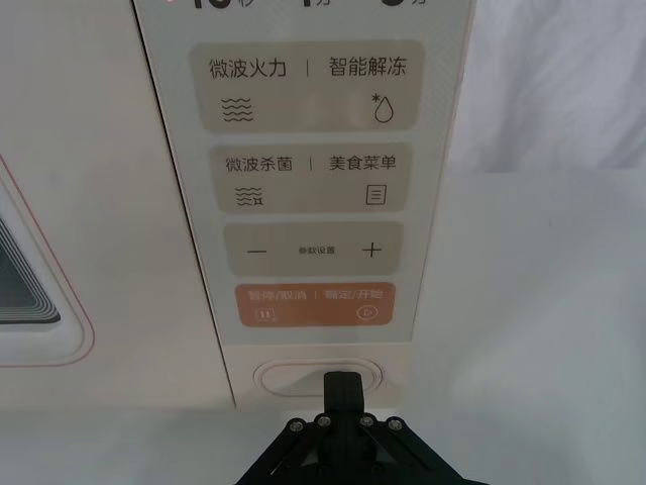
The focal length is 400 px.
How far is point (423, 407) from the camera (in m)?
0.213
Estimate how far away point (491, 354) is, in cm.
24.1
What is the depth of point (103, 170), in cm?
11.7
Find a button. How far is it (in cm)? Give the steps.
Position in the image: (326, 248)
Edge pixels: (227, 250), (400, 248)
Size in pixels = sqrt((400 - 227)^2 + (250 - 248)^2) = 173 px
True size ≈ 5.8 cm
Distance = focal length * true size / size in pixels = 400 * 5.8 / 173 = 13.4 cm
